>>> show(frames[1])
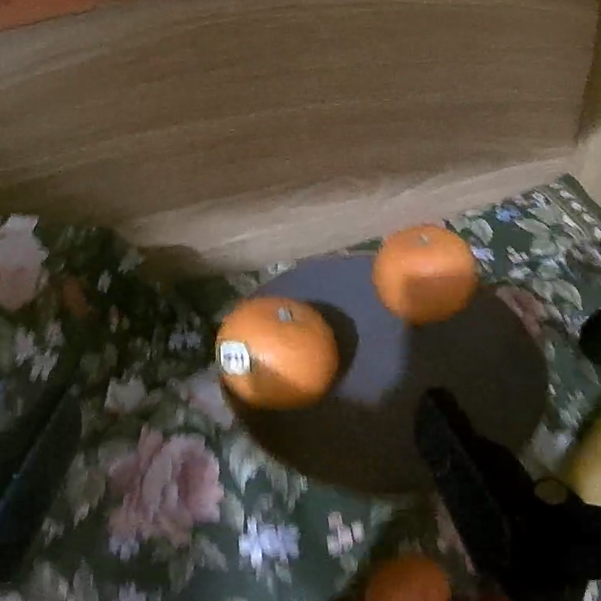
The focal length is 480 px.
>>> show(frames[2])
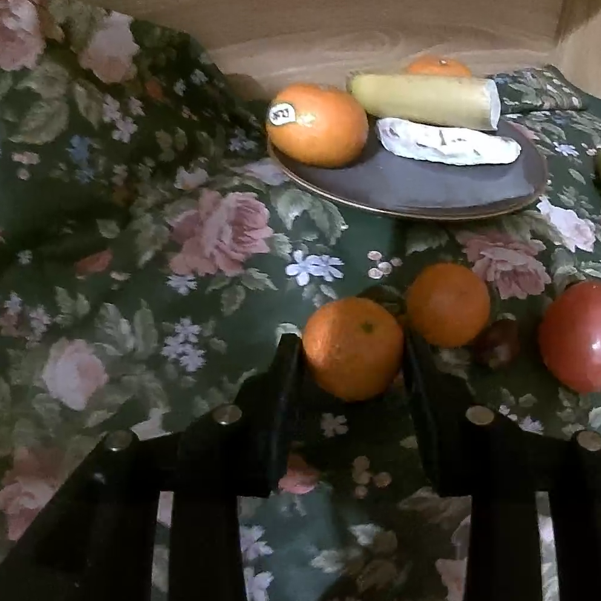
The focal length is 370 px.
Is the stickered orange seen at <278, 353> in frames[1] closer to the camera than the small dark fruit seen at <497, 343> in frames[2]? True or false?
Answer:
false
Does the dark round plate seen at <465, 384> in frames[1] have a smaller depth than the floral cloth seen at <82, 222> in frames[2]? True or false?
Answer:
false
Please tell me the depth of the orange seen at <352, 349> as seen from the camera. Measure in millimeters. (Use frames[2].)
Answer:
approximately 108mm
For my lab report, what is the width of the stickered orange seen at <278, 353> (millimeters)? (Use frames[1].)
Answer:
approximately 62mm
